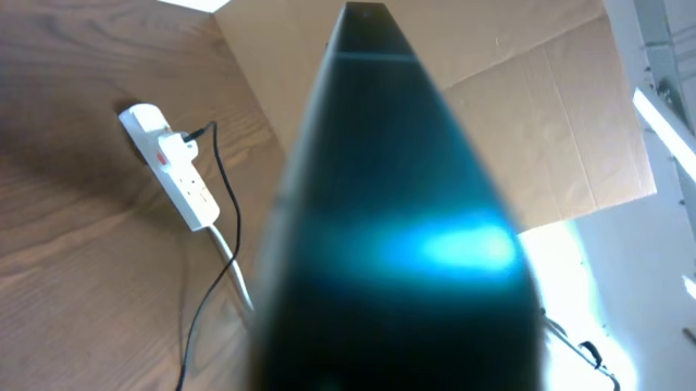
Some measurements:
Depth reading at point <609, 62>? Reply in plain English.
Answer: It's 0.715 meters away.
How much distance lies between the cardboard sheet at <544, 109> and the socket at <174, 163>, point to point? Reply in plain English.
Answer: 0.748 meters
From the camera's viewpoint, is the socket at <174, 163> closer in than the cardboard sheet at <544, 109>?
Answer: yes
